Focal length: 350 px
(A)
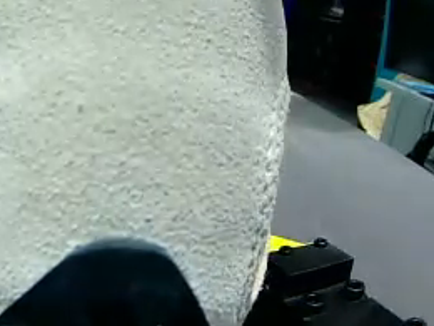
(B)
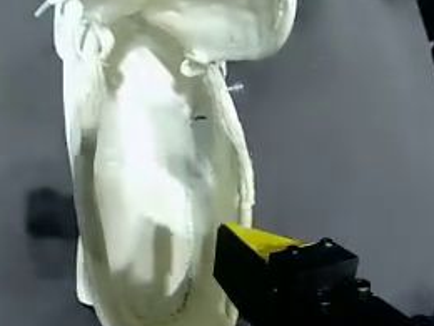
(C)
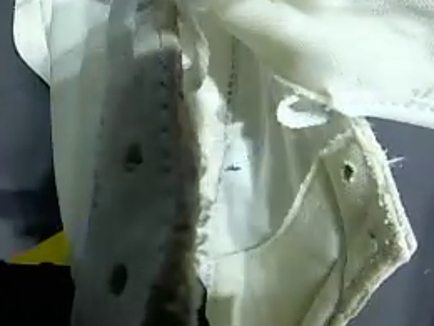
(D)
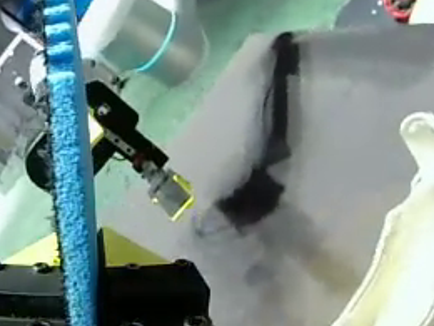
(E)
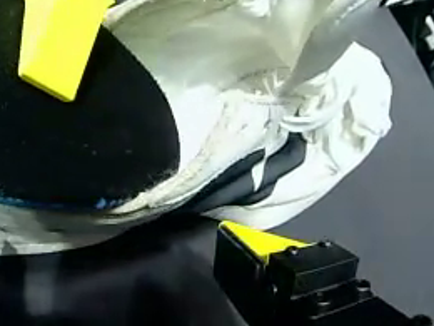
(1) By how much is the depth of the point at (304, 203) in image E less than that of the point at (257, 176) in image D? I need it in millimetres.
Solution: 413
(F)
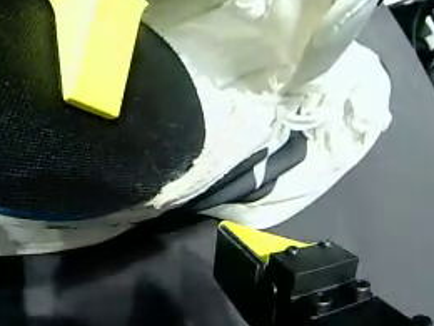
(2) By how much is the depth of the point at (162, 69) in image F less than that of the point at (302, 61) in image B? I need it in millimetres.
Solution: 142
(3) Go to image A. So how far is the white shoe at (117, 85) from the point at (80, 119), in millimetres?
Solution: 8
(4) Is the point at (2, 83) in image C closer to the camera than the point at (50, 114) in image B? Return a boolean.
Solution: true
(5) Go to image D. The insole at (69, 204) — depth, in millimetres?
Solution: 64
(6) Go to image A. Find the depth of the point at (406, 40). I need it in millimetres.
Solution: 1120
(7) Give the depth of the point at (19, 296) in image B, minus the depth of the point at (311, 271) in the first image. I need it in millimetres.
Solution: 125
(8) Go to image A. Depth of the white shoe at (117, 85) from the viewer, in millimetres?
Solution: 53
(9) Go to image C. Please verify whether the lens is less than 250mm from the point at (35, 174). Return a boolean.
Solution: true
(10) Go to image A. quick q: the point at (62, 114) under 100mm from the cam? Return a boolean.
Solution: true
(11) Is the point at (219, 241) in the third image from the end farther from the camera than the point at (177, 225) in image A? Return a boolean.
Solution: true
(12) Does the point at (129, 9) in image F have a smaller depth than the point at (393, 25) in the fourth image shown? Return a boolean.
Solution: true
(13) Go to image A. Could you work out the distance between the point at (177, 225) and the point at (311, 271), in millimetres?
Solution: 41
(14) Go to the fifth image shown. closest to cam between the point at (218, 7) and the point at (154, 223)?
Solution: point at (218, 7)
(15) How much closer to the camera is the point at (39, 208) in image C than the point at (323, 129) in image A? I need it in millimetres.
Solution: 199
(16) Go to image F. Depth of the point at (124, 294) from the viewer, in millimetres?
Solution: 175
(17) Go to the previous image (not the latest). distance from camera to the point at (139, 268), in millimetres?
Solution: 183
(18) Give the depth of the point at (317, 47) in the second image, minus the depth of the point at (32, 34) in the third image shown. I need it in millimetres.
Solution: 110
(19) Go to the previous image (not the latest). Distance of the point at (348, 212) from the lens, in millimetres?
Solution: 242
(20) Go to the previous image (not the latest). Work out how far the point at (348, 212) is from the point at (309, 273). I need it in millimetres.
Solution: 178
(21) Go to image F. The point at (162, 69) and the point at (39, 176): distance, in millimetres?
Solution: 73
